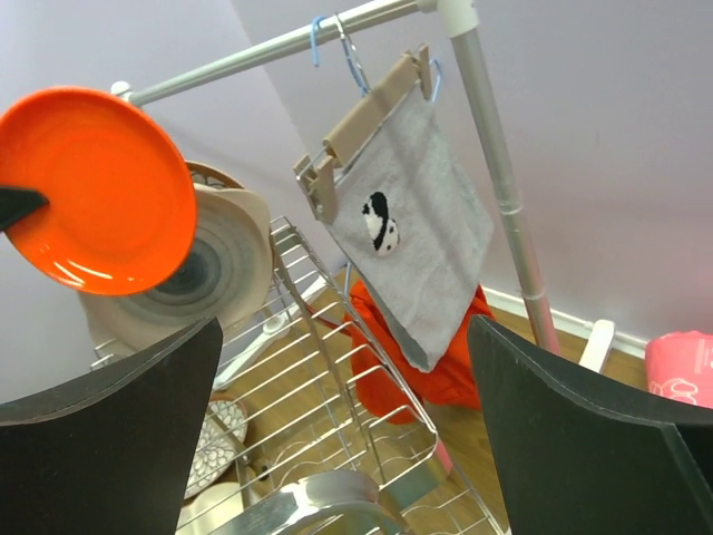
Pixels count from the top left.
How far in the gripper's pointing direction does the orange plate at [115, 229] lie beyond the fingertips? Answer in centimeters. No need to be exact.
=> Something like 16 centimeters.
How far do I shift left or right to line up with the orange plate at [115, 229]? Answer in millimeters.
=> Best guess: 182 millimeters to the left.
